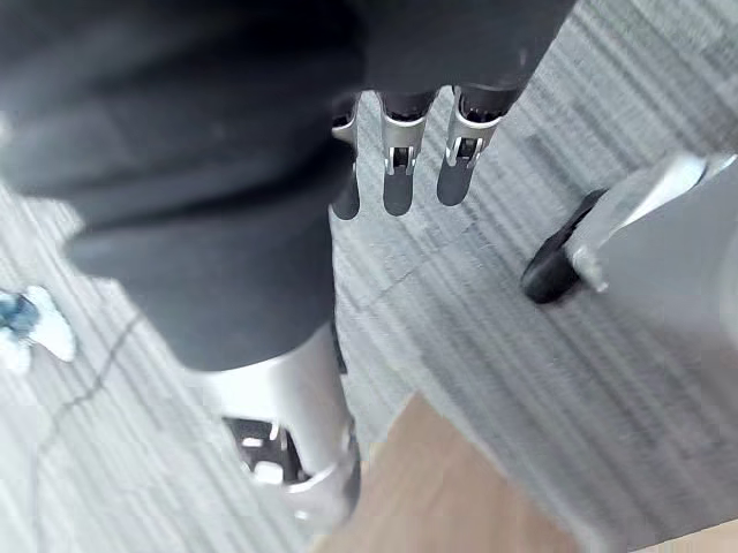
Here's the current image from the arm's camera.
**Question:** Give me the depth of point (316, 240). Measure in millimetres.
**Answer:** Approx. 65 millimetres

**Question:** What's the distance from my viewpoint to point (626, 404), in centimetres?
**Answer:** Approx. 53.6 centimetres

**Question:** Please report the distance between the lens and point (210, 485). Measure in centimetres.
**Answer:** Approx. 88.3 centimetres

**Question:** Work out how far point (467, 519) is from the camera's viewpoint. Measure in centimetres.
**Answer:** Approx. 50.8 centimetres

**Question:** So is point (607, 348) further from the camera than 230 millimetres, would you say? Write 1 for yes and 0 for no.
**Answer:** 1

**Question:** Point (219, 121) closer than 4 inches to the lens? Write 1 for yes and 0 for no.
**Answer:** 1

